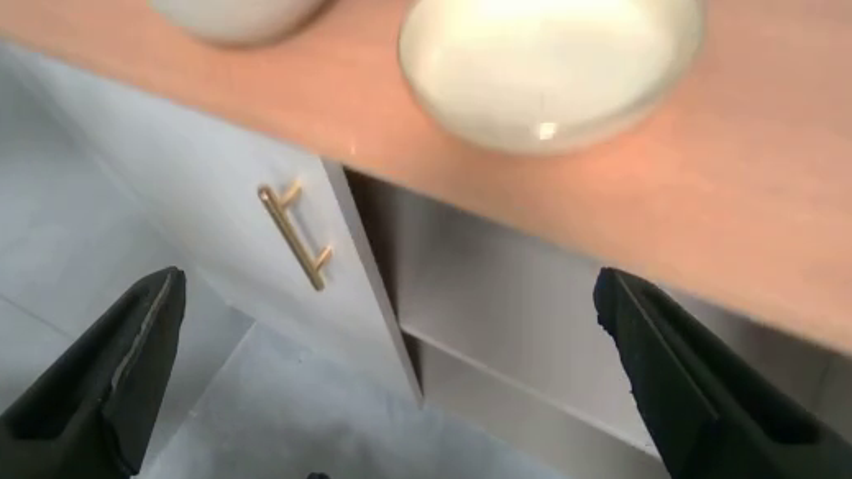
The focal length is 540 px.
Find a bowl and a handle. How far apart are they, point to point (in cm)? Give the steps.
Bowl: at (504, 56), depth ≈ 27.5 cm
Handle: at (278, 204), depth ≈ 39.1 cm
Offset across the image ≈ 14.3 cm
Depth offset = 39.1 - 27.5 = 11.6 cm
Straight-line distance = sqrt(offset across the image^2 + depth offset^2) = sqrt(14.3^2 + 11.6^2) = 18.4 cm
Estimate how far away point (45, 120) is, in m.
0.60
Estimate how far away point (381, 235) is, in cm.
66.8
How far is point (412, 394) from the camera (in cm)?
78.2
